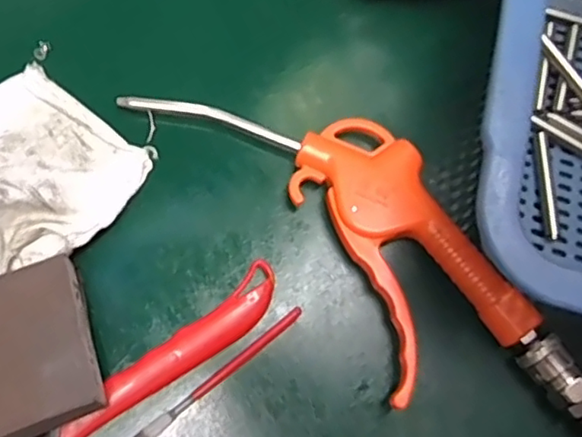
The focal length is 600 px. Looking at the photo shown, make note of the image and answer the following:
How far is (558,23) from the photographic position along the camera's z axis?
354mm

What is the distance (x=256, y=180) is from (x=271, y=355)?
89 millimetres

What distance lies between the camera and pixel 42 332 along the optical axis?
26.9cm

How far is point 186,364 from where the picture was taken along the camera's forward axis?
28.6cm

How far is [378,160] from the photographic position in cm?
31.4

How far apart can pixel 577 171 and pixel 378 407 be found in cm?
16.7

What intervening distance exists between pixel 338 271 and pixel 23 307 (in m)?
0.151

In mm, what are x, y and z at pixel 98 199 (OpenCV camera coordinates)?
(-97, -10, 302)

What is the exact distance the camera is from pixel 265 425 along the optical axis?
295 mm

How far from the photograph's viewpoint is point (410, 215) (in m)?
0.304

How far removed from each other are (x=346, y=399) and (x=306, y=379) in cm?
2.1

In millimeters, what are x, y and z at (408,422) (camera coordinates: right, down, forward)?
(56, 96, 305)

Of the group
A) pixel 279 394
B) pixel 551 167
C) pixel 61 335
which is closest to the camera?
pixel 61 335

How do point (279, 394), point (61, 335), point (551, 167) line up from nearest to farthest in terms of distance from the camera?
point (61, 335) < point (279, 394) < point (551, 167)

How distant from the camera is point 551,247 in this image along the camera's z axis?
323 mm

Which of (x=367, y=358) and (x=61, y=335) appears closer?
(x=61, y=335)

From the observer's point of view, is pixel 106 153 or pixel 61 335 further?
pixel 106 153

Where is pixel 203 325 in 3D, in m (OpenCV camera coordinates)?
(-0.042, 0.049, 0.291)

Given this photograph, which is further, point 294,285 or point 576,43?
point 576,43

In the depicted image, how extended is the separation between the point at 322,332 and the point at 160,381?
81 mm

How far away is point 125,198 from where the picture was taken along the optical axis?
30.6 cm

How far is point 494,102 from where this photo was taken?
9.39 inches

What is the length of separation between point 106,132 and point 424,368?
0.664 ft
